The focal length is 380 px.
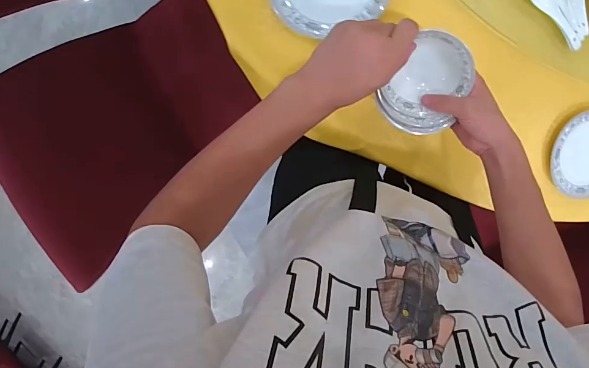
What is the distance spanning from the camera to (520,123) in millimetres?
537

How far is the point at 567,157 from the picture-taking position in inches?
20.73

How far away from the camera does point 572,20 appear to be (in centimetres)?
41.5

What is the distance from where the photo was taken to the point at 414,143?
576 mm

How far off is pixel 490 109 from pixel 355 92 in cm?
17.1

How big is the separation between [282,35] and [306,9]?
5.2 cm

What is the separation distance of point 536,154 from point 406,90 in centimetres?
31.1

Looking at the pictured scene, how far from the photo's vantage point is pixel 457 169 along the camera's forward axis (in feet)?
1.918

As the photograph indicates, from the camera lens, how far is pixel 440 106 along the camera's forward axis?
1.358 ft

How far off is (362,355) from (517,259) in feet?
0.819

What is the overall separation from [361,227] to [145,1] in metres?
1.404

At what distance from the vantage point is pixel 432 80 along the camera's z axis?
0.407m

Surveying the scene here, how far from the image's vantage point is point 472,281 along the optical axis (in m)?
0.310

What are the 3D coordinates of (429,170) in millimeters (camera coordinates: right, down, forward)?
(217, -23, 584)

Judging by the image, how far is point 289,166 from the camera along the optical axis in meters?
0.718

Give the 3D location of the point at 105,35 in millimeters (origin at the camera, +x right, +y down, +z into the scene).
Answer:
(-533, -399, 882)

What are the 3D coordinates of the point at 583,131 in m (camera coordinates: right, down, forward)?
(0.487, -0.097, 0.502)
